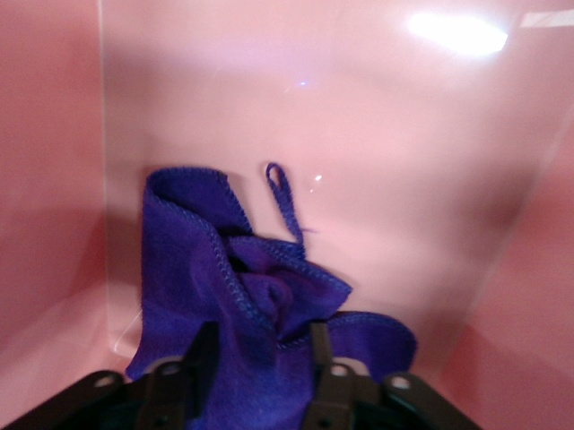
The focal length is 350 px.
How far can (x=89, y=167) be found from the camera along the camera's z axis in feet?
0.559

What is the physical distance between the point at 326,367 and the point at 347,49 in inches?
5.15

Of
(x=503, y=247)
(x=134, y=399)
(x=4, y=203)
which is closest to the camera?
(x=134, y=399)

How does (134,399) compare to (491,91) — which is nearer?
(134,399)

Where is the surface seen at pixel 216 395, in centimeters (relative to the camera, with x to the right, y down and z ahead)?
(-3.7, 9.1, 17.6)

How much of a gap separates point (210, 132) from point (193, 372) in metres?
0.108

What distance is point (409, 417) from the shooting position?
9.5cm

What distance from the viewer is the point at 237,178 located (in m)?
0.180

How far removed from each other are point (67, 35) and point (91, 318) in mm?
153

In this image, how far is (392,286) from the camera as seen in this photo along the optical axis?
201 millimetres

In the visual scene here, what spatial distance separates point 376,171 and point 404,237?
0.041 meters

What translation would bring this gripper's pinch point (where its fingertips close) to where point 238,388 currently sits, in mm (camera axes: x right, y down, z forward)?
(-14, 25, 6)

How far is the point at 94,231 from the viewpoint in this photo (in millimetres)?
187

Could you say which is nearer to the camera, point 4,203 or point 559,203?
point 4,203

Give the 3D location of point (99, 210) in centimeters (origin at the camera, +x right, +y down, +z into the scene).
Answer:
(-10.3, -0.3, 18.7)

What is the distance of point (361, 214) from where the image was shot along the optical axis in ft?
0.604

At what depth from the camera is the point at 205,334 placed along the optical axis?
0.145m

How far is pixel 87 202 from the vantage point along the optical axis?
17.6cm

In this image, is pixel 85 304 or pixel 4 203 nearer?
pixel 4 203

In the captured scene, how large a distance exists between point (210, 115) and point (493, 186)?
0.146 meters

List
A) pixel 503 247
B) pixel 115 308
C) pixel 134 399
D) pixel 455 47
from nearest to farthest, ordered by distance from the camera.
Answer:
pixel 134 399 < pixel 455 47 < pixel 503 247 < pixel 115 308

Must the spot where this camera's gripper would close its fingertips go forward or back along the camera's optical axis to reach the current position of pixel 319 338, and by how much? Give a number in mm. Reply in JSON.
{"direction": "back", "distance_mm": 22}

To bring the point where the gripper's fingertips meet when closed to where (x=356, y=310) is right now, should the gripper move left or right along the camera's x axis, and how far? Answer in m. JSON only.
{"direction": "right", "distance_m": 0.051}

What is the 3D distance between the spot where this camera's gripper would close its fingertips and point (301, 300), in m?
0.033

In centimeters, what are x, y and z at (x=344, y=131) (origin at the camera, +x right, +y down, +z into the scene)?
(2.7, -4.1, 16.7)

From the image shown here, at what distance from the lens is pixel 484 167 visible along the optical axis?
0.170 metres

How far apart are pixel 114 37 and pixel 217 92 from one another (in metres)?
0.051
